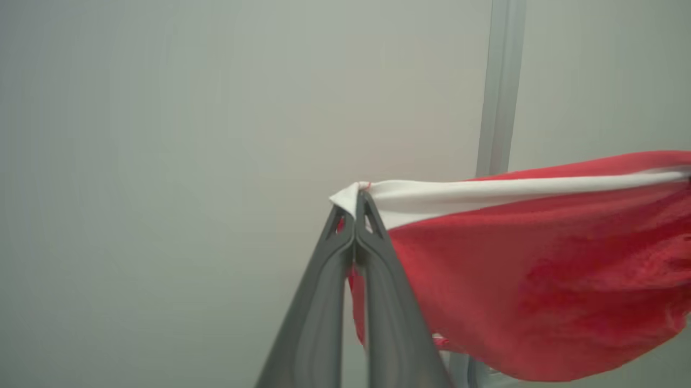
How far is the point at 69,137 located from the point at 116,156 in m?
0.05

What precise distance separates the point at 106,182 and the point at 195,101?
0.14m

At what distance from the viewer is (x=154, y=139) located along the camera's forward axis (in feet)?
0.97

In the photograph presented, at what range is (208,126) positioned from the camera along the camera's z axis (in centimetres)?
30.9

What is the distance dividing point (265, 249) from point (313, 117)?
0.651ft

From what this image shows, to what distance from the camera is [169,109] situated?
29.0 cm

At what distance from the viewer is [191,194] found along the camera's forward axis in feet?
1.07

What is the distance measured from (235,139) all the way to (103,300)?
28.1cm

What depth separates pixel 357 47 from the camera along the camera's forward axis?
0.33 meters

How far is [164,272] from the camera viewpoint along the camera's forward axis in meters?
0.35

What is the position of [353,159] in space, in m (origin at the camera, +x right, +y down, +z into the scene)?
(0.010, -0.038, 0.375)

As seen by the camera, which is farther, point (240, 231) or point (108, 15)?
point (240, 231)

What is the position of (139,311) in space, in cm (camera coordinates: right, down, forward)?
(-28.7, 17.3, 35.2)

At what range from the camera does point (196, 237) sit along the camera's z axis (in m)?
0.34

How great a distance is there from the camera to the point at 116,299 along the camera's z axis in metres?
0.34

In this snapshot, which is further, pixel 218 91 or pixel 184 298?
pixel 184 298

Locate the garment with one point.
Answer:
(529, 269)
